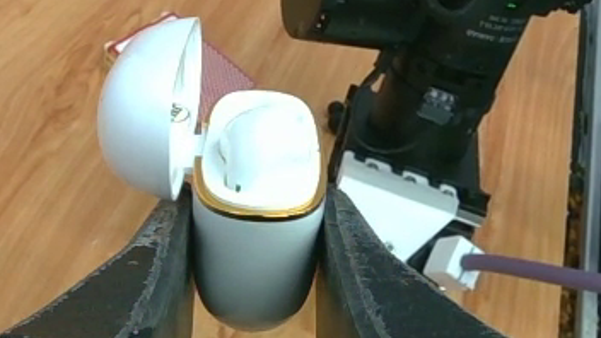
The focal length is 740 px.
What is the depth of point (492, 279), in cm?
50.6
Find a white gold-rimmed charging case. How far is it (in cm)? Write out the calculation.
Position in the image: (250, 164)
Endpoints: (138, 33), (310, 284)
Size in pixels = sqrt((310 - 138)**2 + (284 - 33)**2) = 304 px
Actual size ~ 5.1 cm
Depth = focal length * actual size / size in pixels = 740 * 5.1 / 304 = 12.4 cm
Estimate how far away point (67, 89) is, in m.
0.51
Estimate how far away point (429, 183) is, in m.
0.38
